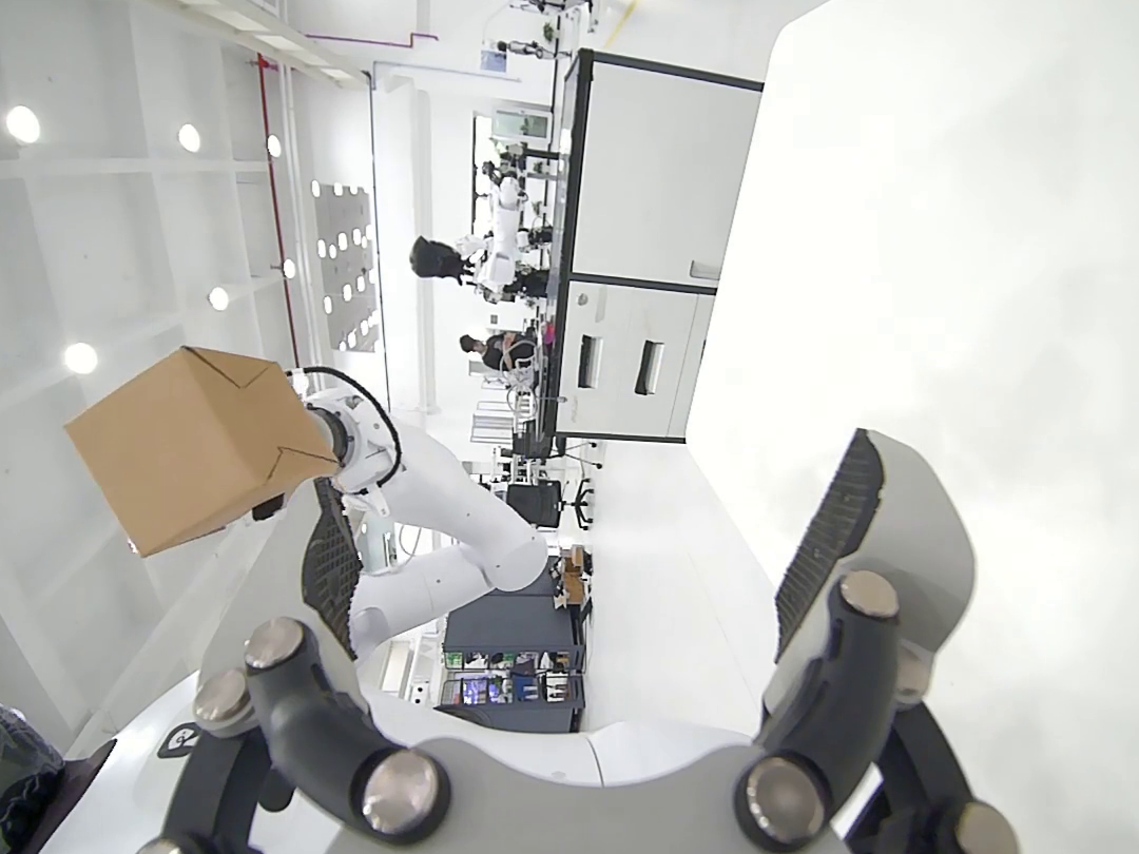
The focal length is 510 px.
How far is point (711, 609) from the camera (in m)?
2.260
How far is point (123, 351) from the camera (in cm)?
450.8
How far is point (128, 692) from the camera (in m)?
4.738
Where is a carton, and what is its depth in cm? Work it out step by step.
Location: (193, 446)
Endpoints: (107, 500), (292, 389)
Size in pixels = √((292 - 107)² + (500 - 389)²) = 216 px
Actual size ≈ 11.0 cm
Distance = focal length · actual size / size in pixels = 510 · 11.0 / 216 = 26.0 cm
